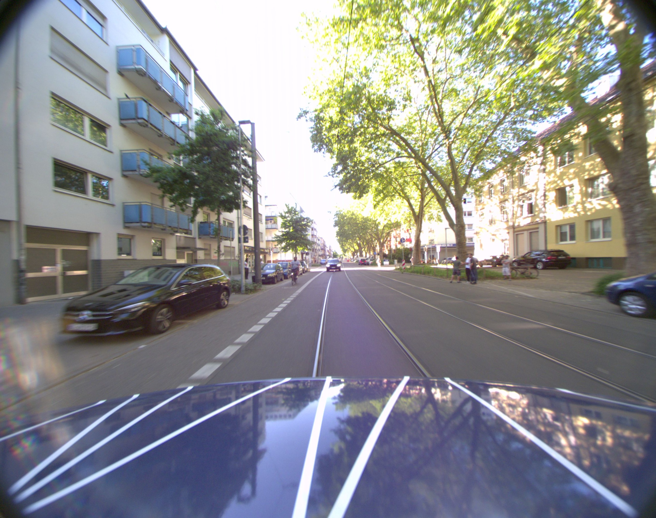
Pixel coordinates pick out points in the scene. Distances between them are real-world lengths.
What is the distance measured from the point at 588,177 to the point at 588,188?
869 millimetres

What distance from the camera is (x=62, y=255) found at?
10.0 m

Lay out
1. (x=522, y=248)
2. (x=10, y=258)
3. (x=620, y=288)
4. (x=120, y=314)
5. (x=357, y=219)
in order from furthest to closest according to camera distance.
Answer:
(x=357, y=219) > (x=522, y=248) > (x=10, y=258) > (x=620, y=288) > (x=120, y=314)

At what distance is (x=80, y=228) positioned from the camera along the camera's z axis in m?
10.3

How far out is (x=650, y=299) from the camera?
528cm

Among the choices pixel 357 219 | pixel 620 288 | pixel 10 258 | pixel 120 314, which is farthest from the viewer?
pixel 357 219

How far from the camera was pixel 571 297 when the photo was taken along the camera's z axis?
868 centimetres

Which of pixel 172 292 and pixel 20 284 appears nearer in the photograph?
pixel 172 292

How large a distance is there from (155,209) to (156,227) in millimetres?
996

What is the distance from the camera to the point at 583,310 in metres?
6.79

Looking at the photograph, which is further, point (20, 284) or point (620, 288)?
point (20, 284)

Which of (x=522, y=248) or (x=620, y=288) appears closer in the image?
(x=620, y=288)

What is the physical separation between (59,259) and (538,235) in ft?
119

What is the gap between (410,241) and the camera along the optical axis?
68.5 m

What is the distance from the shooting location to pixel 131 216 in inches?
481

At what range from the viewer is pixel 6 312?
762cm

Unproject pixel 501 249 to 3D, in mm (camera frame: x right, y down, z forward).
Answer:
(21999, -1618, 29459)

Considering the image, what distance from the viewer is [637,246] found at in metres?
7.40

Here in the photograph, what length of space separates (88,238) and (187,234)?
16.4ft

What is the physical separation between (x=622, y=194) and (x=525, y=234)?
21876mm

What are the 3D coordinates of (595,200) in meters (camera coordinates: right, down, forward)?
(21.13, -4.86, 18.29)

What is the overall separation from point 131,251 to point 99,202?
113 inches

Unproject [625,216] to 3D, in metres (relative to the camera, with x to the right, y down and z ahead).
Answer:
(9.78, -1.49, 7.61)
